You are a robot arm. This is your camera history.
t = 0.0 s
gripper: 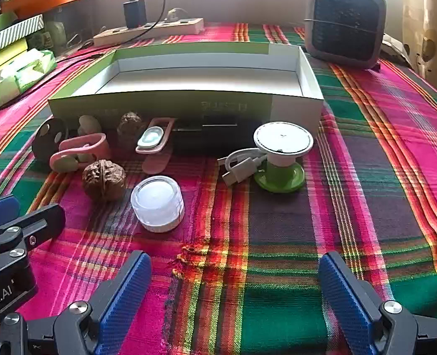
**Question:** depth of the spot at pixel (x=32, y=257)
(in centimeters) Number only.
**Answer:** 12

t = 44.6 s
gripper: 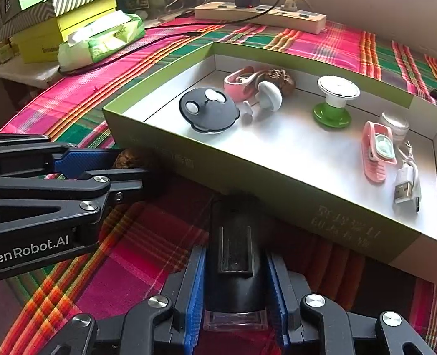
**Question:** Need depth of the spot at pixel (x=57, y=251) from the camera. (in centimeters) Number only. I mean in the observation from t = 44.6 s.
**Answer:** 7

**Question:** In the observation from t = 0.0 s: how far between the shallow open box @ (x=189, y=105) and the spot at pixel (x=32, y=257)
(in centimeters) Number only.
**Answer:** 15

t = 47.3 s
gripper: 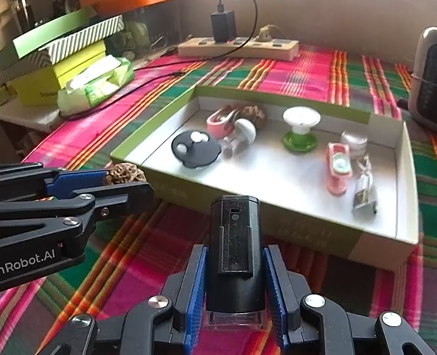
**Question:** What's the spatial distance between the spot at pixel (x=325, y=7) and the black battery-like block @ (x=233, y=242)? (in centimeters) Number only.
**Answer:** 59

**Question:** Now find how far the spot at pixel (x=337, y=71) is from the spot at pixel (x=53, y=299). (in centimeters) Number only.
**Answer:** 50

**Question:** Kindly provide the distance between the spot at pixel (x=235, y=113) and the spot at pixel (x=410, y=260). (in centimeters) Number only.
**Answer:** 22

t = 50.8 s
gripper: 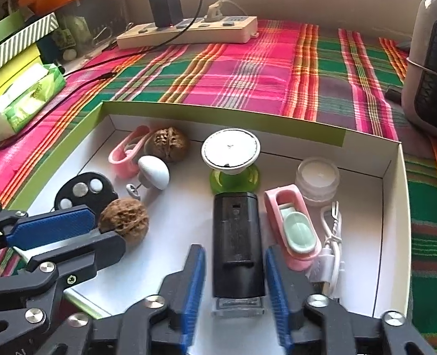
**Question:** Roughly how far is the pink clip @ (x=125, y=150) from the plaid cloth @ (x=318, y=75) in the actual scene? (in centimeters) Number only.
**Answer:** 22

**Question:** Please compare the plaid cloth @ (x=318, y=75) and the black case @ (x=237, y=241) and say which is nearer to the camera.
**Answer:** black case

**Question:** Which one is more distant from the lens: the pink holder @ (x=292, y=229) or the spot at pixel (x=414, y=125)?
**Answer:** spot at pixel (x=414, y=125)

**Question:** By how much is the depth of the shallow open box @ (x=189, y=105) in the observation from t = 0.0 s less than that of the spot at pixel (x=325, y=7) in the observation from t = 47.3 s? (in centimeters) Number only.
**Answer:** 27

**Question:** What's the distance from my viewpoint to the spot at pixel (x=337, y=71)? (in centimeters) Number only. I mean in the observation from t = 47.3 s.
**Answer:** 39

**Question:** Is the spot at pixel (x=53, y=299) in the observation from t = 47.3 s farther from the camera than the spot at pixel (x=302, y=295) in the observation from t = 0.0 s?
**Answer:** yes

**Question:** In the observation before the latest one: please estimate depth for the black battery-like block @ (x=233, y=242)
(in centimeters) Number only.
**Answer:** 11

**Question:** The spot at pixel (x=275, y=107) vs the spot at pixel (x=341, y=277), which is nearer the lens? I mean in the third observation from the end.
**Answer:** spot at pixel (x=341, y=277)

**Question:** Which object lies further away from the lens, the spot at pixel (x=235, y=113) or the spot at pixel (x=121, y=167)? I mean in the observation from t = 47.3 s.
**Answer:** spot at pixel (x=235, y=113)

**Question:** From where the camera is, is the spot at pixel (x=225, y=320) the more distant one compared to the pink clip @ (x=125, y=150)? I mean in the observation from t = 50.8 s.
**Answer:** no

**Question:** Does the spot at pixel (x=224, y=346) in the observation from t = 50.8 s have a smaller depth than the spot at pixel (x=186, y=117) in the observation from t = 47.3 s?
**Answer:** yes

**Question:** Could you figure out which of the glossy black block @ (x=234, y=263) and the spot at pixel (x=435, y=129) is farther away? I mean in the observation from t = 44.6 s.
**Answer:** spot at pixel (x=435, y=129)

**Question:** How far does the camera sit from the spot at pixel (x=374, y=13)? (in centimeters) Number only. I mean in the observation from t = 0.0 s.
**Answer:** 25

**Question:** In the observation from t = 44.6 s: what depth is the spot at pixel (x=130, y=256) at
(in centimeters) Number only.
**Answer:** 13

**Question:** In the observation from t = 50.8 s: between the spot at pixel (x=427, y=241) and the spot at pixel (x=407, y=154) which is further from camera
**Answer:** spot at pixel (x=407, y=154)

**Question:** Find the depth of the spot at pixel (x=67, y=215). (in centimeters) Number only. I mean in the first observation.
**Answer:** 15

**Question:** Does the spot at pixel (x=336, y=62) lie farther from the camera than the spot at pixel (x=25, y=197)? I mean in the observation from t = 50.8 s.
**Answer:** yes

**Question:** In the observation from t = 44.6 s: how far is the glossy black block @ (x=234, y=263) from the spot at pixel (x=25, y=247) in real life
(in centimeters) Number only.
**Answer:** 8

